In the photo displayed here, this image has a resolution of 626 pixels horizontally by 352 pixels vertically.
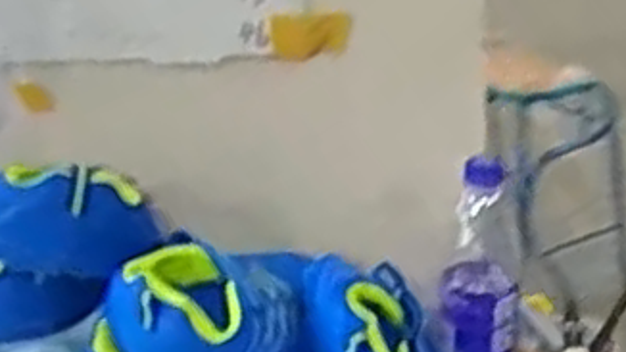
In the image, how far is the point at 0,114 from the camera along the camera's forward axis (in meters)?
1.061

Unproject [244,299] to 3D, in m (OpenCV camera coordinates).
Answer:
(-0.048, 0.087, 0.883)

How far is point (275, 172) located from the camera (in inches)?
42.22

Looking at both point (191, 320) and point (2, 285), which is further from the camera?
point (2, 285)

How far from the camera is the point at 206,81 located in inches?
40.06

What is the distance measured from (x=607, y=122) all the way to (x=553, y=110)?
0.652 feet

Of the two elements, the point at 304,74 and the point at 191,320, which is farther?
the point at 304,74

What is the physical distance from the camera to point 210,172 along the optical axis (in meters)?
1.077

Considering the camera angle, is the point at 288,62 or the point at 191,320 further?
the point at 288,62

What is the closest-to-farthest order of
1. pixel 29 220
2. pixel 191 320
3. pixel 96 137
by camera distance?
pixel 191 320 → pixel 29 220 → pixel 96 137

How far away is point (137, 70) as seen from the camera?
103.1 cm

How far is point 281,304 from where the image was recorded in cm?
89.7

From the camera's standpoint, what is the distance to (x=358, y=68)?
1.007 meters

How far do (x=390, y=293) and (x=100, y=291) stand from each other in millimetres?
235

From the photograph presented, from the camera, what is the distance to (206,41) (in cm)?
106.0

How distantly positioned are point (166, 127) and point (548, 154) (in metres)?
1.651

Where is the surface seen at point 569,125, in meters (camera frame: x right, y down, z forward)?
(0.537, -0.107, 2.555)

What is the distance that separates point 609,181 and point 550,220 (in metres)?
0.164

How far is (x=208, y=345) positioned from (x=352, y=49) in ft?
0.914

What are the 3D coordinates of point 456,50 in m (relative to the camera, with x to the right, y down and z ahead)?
(0.113, -0.099, 0.977)

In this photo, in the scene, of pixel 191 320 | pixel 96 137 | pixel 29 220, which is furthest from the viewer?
pixel 96 137

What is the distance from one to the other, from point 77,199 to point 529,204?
1877mm

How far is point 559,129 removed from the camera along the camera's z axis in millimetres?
2519
